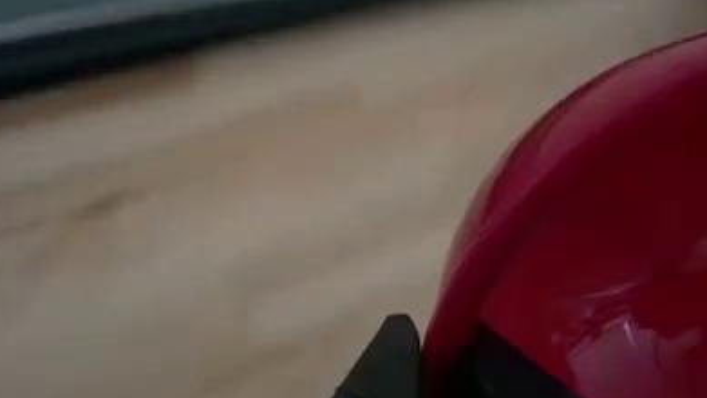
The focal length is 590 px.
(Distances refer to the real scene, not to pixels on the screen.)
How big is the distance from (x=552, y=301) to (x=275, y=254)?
16.9cm

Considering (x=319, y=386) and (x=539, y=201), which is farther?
(x=319, y=386)

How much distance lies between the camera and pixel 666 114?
0.267 feet

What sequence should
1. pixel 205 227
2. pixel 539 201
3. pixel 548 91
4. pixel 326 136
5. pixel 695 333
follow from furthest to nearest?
pixel 548 91 > pixel 326 136 > pixel 205 227 > pixel 695 333 > pixel 539 201

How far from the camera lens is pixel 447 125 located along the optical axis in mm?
333

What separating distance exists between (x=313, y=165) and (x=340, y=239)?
0.139 ft

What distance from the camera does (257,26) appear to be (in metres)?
0.33

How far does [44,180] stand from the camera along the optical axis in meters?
0.27

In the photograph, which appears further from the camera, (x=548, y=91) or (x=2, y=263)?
(x=548, y=91)

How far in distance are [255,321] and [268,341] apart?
0.035 ft

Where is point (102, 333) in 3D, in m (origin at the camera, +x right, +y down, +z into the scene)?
(-0.104, 0.056, 0.247)

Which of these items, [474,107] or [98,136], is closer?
[98,136]

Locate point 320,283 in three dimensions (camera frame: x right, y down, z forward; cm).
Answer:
(-1.5, 4.0, 27.7)

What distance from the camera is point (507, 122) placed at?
0.34 m

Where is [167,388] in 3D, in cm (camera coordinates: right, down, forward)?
(-7.7, 7.8, 24.3)

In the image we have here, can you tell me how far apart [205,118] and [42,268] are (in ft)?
0.34

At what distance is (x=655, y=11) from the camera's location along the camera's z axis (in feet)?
1.39

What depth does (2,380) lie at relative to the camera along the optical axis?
0.763ft

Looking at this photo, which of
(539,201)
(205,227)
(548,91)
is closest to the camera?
(539,201)

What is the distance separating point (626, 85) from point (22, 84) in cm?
28.1

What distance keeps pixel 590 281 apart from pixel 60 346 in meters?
0.21

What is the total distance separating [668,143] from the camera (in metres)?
0.12

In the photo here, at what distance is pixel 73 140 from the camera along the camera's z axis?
28.4cm
